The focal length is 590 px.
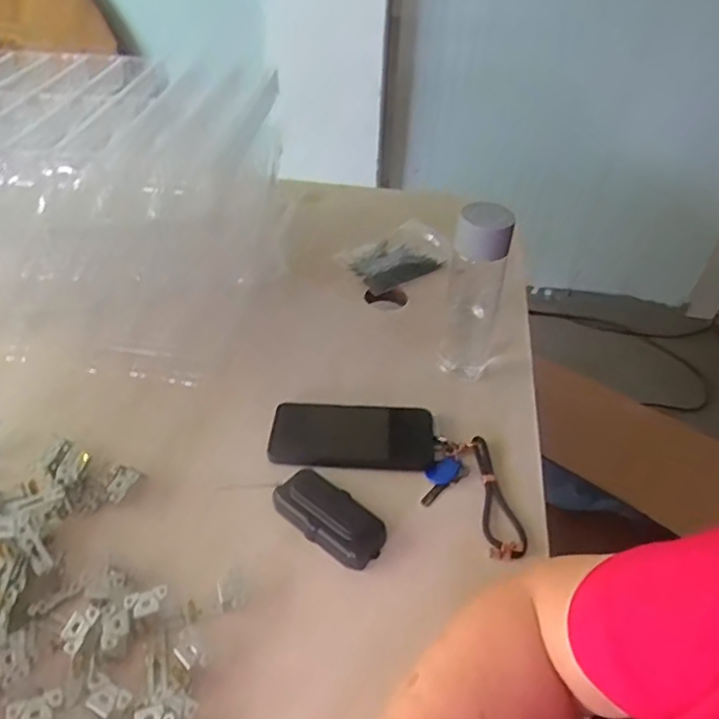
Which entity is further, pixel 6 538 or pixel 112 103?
pixel 112 103

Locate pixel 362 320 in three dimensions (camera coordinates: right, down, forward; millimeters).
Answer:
(3, -51, 761)

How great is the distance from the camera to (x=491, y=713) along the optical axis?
35.6 centimetres

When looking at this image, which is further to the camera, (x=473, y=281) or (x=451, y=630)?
(x=473, y=281)

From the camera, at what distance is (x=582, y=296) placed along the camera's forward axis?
229.0 cm

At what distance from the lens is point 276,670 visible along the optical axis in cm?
43.2

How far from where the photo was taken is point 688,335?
2115 millimetres

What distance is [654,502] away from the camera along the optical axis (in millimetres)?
1263

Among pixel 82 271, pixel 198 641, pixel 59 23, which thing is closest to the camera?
pixel 198 641

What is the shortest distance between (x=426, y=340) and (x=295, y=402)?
0.750ft

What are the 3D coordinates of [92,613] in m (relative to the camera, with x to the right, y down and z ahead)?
(-0.204, 0.194, 0.448)

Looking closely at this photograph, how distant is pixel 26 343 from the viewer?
0.588 meters

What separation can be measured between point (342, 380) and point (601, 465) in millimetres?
876

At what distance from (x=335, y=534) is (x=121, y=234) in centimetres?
34.2

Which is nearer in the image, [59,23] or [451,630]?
[451,630]

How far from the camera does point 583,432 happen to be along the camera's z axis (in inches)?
50.67

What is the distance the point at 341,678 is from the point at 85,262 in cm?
43.9

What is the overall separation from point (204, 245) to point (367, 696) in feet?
1.369

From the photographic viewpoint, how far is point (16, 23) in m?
1.730

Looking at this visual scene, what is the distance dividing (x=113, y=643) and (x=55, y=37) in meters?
1.913

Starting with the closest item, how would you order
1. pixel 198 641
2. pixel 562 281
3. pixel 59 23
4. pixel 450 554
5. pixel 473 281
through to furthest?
pixel 198 641
pixel 450 554
pixel 473 281
pixel 59 23
pixel 562 281

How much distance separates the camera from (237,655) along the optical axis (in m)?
0.434

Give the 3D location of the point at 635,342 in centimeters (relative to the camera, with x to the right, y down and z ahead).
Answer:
(99.0, -6.2, 210.1)
